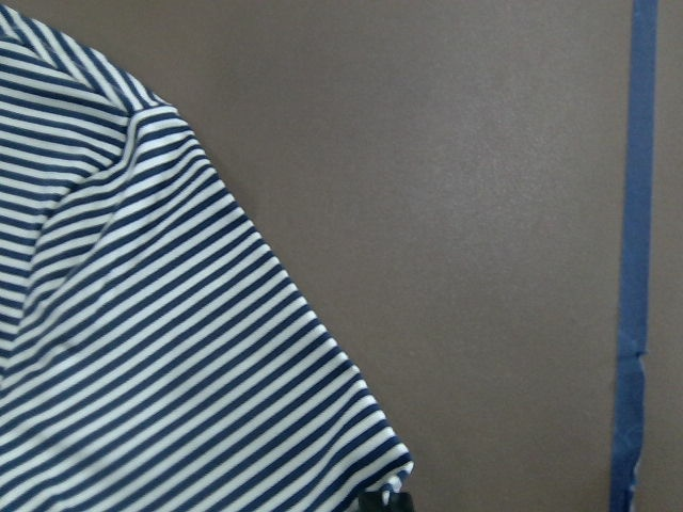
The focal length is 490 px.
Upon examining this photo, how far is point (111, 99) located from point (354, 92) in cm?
9.9

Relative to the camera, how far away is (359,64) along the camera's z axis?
0.21 metres

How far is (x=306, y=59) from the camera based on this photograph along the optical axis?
212 mm

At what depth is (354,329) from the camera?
0.595ft

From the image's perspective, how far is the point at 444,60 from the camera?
0.21 meters

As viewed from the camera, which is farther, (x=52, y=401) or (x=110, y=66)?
(x=110, y=66)

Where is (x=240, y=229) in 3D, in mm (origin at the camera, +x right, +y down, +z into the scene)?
(-39, -9, 189)

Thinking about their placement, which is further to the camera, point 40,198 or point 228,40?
point 228,40

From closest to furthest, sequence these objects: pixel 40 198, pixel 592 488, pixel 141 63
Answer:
pixel 592 488 → pixel 40 198 → pixel 141 63

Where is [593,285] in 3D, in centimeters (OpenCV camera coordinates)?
(9.2, 1.1, 18.2)

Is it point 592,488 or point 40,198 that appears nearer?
point 592,488

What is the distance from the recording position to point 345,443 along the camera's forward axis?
0.17 metres

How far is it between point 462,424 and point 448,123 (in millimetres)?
117

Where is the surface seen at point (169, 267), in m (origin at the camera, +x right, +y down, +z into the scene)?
(-0.065, 0.005, 0.184)

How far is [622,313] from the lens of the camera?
7.04 inches

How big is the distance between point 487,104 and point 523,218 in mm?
51

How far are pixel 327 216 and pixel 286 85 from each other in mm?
61

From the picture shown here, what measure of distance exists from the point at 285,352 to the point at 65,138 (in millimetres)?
125

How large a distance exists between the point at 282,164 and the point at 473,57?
9.3cm

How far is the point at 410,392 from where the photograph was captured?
175 millimetres

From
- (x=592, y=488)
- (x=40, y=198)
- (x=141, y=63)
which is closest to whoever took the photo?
(x=592, y=488)

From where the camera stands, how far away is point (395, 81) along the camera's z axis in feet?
0.68

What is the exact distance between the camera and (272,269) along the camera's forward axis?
0.608ft
